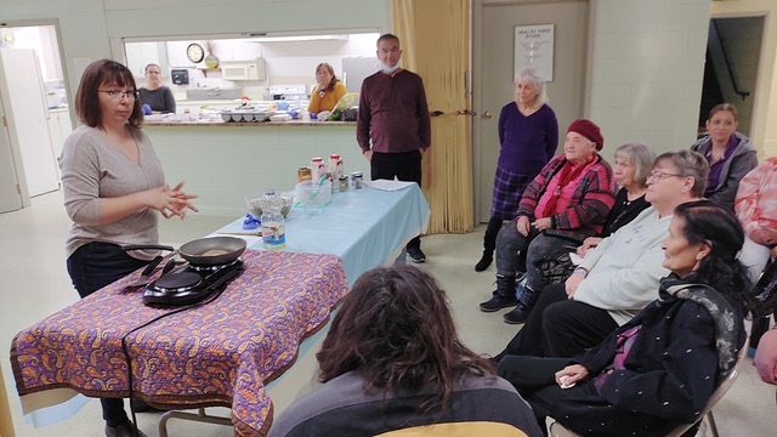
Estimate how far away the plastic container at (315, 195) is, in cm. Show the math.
Endpoints: (294, 196), (331, 196)
Real span ≈ 19.4 cm
Span in pixels = 331 − 294 = 37 px
Focal length ≈ 570 px
Distance from the camera = focal length × real span ÷ span in pixels = 570 × 19.4 ÷ 37 = 298.9 cm
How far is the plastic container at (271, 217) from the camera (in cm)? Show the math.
Endpoints: (270, 190), (274, 250)
Real span ≈ 23.6 cm
Span in pixels = √((274 − 270)² + (250 − 190)²) = 60 px
Distance from the camera = focal length × real span ÷ span in pixels = 570 × 23.6 ÷ 60 = 224.2 cm
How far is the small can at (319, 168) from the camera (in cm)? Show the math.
Endpoints: (316, 156), (318, 182)
Real span ≈ 13.8 cm
Span in pixels = √((318 − 316)² + (182 − 156)²) = 26 px
Distance from the camera = focal length × real span ÷ span in pixels = 570 × 13.8 ÷ 26 = 302.5 cm
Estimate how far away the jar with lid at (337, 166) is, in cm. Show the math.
Endpoints: (335, 154), (336, 180)
Real span ≈ 15.1 cm
Span in pixels = √((336 − 335)² + (180 − 154)²) = 26 px
Distance from the camera = focal length × real span ÷ span in pixels = 570 × 15.1 ÷ 26 = 331.0 cm
